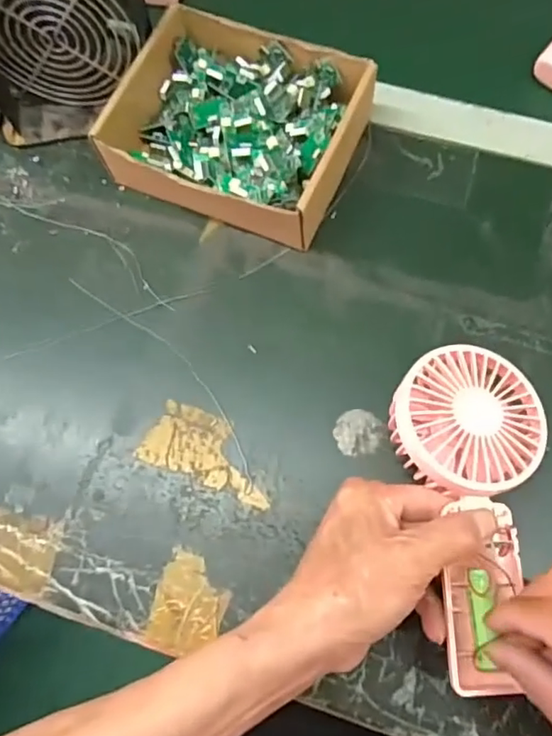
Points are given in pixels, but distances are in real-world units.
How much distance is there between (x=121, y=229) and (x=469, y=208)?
262mm

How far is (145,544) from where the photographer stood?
14.12 inches

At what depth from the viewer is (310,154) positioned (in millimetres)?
404

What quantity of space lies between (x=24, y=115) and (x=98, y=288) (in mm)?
166

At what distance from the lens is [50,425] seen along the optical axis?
0.39 m

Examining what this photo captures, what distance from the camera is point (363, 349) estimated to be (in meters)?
0.39

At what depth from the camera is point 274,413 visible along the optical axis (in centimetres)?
37.9

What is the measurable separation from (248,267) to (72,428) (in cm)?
16.4

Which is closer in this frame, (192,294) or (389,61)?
(192,294)

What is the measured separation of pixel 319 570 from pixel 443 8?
28.66 inches

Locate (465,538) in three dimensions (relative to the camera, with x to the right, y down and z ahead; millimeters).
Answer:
(96, 87, 282)

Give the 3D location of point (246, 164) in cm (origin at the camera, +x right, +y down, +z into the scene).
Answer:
(-2.1, -14.9, 41.3)

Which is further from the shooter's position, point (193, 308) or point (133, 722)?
point (193, 308)

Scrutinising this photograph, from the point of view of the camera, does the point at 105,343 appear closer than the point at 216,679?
No

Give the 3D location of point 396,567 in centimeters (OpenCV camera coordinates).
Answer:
(5.8, 9.5, 26.7)

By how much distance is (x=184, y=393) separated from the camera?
38.6 cm

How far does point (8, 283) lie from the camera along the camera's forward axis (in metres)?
0.42

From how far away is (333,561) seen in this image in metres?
0.28

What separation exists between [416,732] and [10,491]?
0.934 feet

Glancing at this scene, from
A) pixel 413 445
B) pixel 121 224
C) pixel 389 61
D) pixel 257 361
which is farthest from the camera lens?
pixel 389 61

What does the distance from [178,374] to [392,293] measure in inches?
6.29

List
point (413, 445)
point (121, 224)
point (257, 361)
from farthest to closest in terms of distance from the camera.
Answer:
point (121, 224) → point (257, 361) → point (413, 445)

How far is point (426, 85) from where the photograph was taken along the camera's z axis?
2.436 feet
